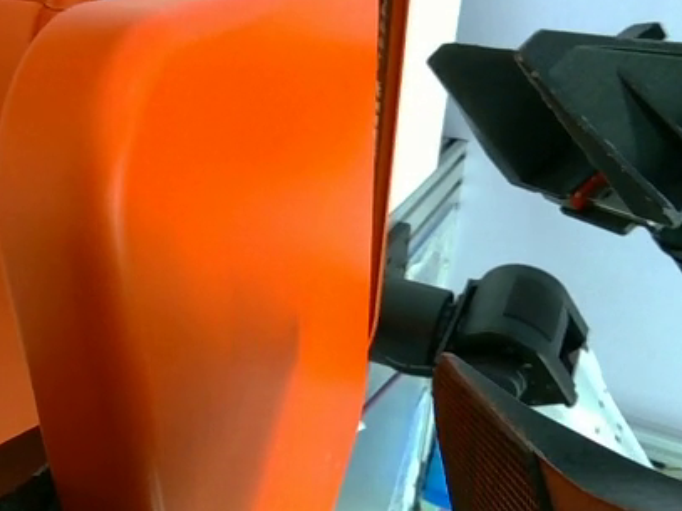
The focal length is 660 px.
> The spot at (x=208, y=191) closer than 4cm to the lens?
No
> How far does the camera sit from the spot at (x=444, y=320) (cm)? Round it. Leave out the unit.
43
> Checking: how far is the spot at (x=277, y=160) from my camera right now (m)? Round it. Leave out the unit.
0.12
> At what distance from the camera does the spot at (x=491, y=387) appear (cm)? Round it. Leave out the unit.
12
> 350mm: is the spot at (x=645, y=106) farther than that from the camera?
No
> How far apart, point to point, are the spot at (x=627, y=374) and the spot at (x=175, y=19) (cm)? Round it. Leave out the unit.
79
